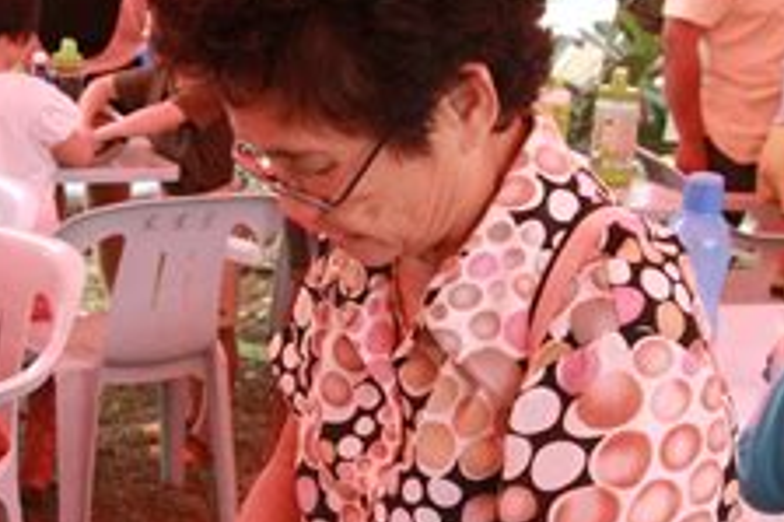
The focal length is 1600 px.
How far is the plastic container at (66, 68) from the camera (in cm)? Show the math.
Edge pixels: (60, 40), (79, 97)
Physical size ≈ 17.2 cm
Size in the image = sqrt((79 - 60)^2 + (97 - 40)^2) = 60 px
Distance = focal length * physical size / size in the image = 1600 * 17.2 / 60 = 458.7 cm
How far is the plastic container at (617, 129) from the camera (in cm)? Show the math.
Edge pixels: (620, 67), (610, 188)
Physical size ≈ 25.6 cm
Size in the image = sqrt((620 - 610)^2 + (188 - 67)^2) = 121 px
Distance = focal length * physical size / size in the image = 1600 * 25.6 / 121 = 338.5 cm
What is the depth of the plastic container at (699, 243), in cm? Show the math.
Edge pixels: (692, 174), (714, 334)
Physical size ≈ 24.8 cm
Size in the image = sqrt((714 - 692)^2 + (334 - 174)^2) = 162 px
Distance = focal length * physical size / size in the image = 1600 * 24.8 / 162 = 244.9 cm
